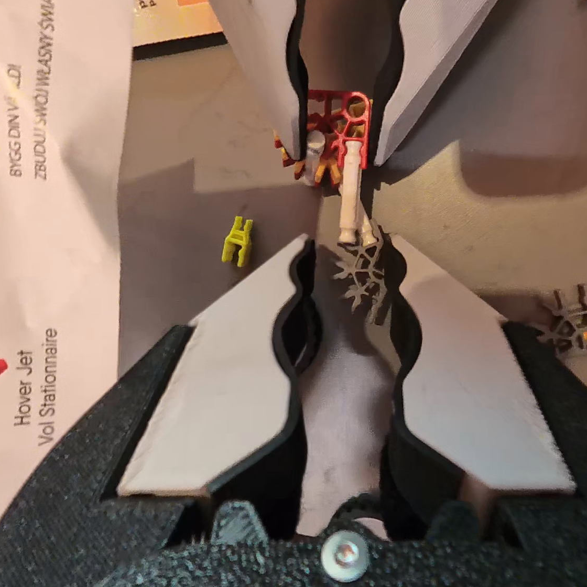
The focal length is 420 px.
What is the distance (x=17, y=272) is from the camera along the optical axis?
0.226ft

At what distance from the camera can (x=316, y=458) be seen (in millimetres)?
180

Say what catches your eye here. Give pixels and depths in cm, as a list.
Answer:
- grey snowflake connector (362, 276): 16.2 cm
- red connector (344, 122): 13.6 cm
- yellow-green clip (237, 242): 17.3 cm

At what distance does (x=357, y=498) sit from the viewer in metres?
0.175

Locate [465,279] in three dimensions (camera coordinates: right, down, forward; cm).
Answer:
(6.5, -0.5, 14.8)

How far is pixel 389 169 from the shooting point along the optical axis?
0.153 m

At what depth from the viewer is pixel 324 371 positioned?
174 mm

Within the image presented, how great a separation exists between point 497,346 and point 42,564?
0.265ft

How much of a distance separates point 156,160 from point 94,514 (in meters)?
0.154

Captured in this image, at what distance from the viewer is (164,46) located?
0.180 m

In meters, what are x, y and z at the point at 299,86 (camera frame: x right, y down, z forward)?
(0.003, -0.055, 0.112)

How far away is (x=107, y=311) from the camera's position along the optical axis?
75 millimetres

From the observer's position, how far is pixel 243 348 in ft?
0.295
